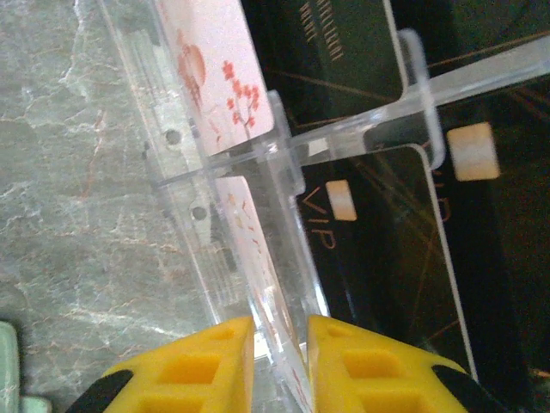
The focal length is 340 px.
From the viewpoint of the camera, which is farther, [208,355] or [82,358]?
[82,358]

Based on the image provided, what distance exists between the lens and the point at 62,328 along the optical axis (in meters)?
0.165

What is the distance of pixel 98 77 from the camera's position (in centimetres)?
14.8

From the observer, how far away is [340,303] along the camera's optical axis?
0.313 feet

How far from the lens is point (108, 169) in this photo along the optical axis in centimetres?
15.4

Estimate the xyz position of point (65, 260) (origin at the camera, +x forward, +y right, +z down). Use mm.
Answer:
(160, -102, 27)

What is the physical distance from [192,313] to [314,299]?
8.7cm

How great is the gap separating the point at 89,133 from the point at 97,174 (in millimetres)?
18

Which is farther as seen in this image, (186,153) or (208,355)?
(186,153)

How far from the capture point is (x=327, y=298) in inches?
3.88

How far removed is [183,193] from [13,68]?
0.298 ft

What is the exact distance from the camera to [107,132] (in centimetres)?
15.2

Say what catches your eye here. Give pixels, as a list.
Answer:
- clear stand [343,138]

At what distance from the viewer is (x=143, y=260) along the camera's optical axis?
16.1cm

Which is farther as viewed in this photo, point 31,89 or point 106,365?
point 106,365

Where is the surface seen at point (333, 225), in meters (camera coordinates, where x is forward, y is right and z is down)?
(0.091, 0.015, 0.006)

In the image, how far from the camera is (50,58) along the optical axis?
0.146 meters

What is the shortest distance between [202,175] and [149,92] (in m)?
0.044
